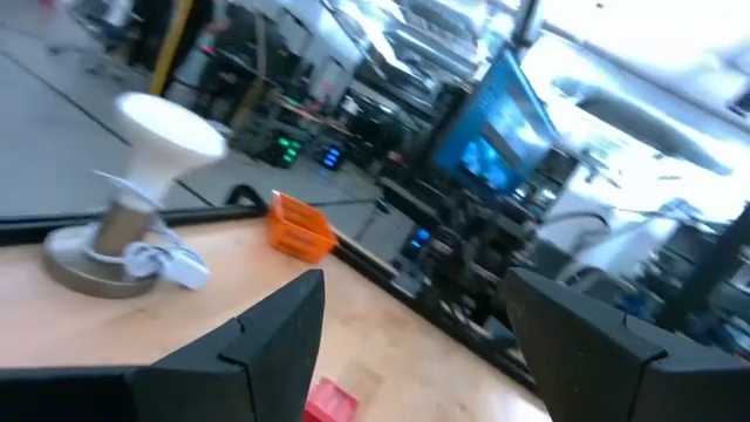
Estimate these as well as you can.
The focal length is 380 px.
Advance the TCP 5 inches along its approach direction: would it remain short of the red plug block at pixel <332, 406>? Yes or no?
Yes.
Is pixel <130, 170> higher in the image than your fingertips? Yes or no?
Yes.
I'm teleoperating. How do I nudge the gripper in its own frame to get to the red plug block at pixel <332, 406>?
Left: 2.0 inches, down: 8.7 inches and forward: 6.4 inches.
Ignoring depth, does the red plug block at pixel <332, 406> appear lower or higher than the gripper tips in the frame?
Lower.
